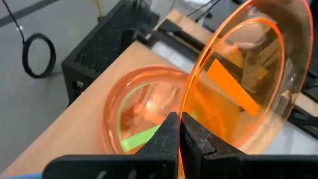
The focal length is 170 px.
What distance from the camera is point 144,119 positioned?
20.6cm

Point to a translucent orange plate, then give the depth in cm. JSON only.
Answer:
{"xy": [251, 79], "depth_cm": 16.3}

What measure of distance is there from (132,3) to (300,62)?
0.469 metres

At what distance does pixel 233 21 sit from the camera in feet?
0.416

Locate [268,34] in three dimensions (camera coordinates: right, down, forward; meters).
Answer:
(0.099, -0.050, 0.152)

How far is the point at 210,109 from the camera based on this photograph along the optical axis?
0.486 ft

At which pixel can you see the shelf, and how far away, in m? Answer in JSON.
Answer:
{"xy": [72, 134], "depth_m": 0.169}

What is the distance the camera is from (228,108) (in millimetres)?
159

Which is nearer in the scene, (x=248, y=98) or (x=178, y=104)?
(x=248, y=98)

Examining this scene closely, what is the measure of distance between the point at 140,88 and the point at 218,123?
0.359ft

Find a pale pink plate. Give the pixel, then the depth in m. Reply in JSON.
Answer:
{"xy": [125, 108], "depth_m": 0.205}

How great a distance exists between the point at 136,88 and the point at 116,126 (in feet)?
0.186

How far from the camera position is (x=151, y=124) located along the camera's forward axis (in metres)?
0.206

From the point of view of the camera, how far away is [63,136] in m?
0.168

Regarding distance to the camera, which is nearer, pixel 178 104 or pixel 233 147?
pixel 233 147

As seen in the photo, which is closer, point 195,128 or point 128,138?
point 195,128

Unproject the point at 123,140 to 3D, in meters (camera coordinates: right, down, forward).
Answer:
(-0.039, 0.056, 0.187)

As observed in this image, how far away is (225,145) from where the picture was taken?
0.204ft

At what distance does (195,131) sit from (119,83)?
0.153 metres

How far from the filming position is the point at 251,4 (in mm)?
127
